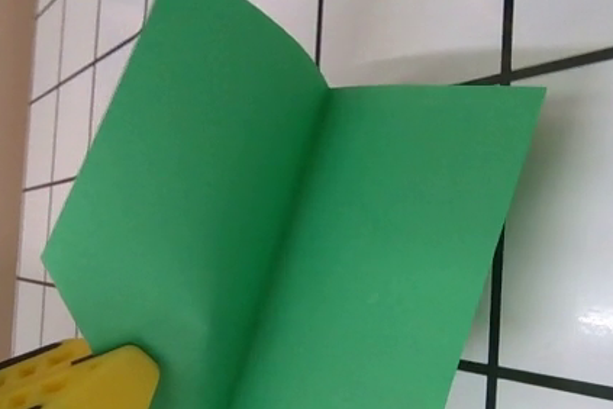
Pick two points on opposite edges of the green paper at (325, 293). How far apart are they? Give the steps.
Actual size ≈ 12.7 cm
Opposite edges: (69, 199), (463, 345)
Size in pixels = sqrt((463 - 69)^2 + (345 - 199)^2) = 420 px
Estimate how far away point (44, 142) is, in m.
0.606
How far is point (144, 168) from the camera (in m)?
0.173
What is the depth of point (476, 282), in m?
0.178
